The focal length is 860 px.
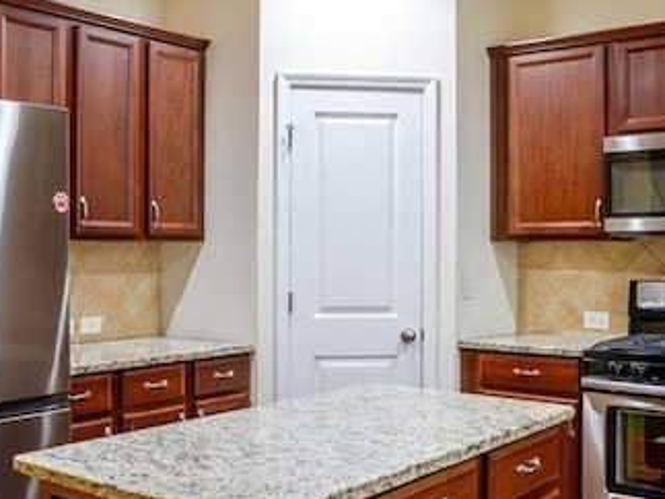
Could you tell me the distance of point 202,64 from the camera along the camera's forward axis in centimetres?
415

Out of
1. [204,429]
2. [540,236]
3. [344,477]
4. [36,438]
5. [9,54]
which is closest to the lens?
[344,477]

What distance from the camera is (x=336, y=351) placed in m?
3.92

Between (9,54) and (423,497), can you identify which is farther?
(9,54)

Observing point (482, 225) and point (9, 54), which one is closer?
point (9, 54)

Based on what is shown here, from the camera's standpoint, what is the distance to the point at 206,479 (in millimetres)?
1640

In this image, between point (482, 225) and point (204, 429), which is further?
point (482, 225)

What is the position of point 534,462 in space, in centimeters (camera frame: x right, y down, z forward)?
(52, 55, 222)

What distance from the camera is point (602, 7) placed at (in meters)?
4.33

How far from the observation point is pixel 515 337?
164 inches

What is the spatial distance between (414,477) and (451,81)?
2597 millimetres

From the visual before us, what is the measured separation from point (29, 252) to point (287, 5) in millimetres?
1813

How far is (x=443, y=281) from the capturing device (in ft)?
13.0

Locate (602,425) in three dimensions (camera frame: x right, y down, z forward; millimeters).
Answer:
(1116, 730, 3568)

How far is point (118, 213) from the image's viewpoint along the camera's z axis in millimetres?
3751

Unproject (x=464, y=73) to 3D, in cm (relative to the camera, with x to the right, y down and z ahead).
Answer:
(61, -82, 408)

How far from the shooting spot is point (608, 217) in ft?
12.8

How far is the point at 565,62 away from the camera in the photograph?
4.07m

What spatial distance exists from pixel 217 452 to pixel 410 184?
7.61 feet

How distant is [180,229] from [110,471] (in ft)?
7.83

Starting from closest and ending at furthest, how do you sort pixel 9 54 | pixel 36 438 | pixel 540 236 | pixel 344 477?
pixel 344 477 → pixel 36 438 → pixel 9 54 → pixel 540 236

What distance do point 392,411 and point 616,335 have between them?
7.30ft

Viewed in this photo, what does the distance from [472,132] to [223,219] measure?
1249mm
